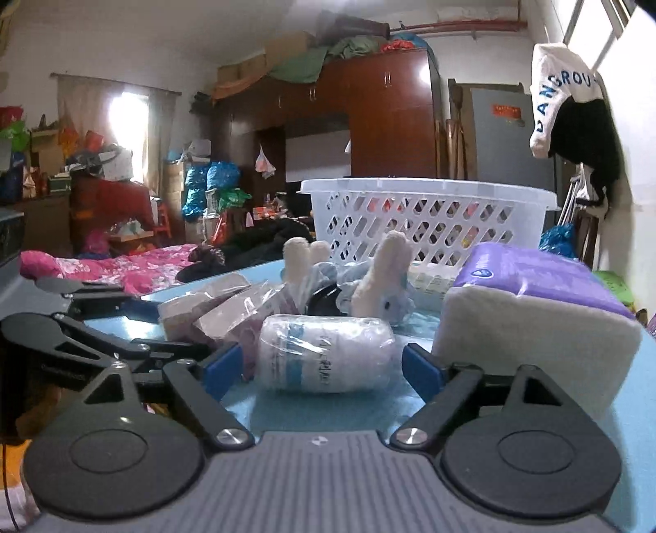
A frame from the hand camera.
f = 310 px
Is the spot at pixel (208, 203) farther from the camera than the spot at pixel (363, 472), or is it the other way around? Answer in JSON. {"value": "spot at pixel (208, 203)"}
I need to know: is the spot at pixel (321, 169) nearer the camera than the spot at pixel (401, 165) is? Answer in JSON. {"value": false}
How far from the camera would you say the spot at pixel (481, 217) is? [feet] Answer in JSON. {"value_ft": 0.8}
What's the z-distance of the spot at pixel (87, 119) from the camera? [feet] Answer in JSON. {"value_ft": 7.3}
Find the depth of the spot at pixel (96, 103). [feet] Answer in JSON. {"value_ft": 7.5}
